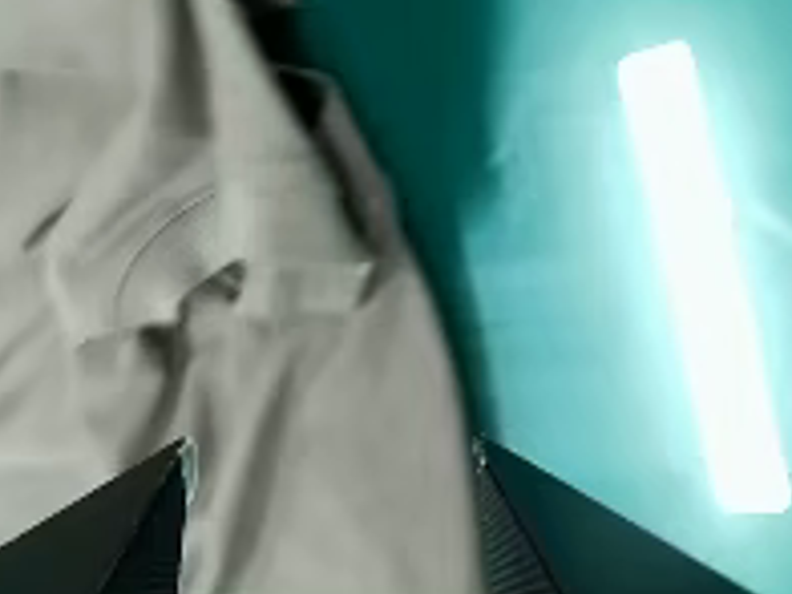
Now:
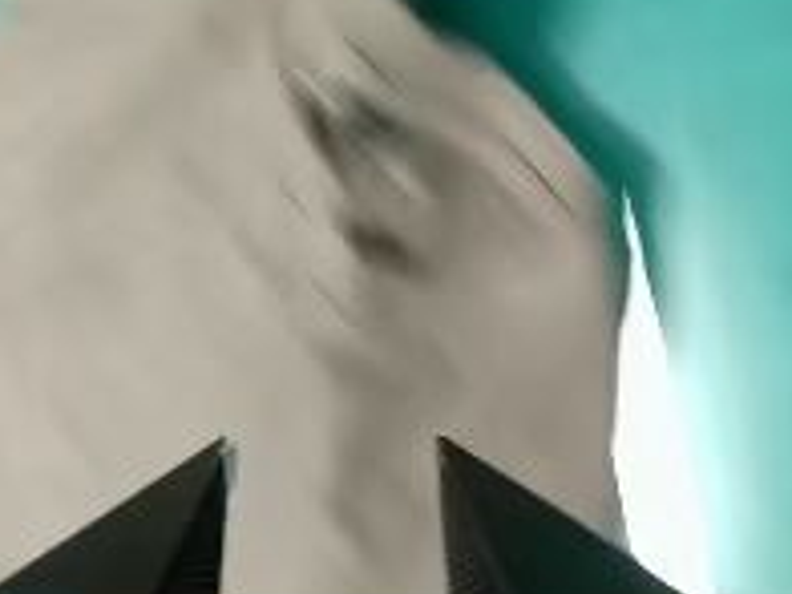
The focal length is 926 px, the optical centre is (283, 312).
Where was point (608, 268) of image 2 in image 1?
moved
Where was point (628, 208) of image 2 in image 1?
moved
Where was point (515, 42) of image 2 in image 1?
moved
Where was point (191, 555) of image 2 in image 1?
on the gripper
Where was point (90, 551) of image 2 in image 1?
on the gripper
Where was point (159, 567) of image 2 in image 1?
on the gripper
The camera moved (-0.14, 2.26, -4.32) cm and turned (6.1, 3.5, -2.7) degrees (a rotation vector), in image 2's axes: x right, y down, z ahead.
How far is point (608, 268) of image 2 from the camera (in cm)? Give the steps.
Match in image 1: it moved, so can't triangulate
Depth ≈ 28.7 cm
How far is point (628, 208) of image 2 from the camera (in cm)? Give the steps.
Match in image 1: it moved, so can't triangulate
Depth ≈ 27.7 cm
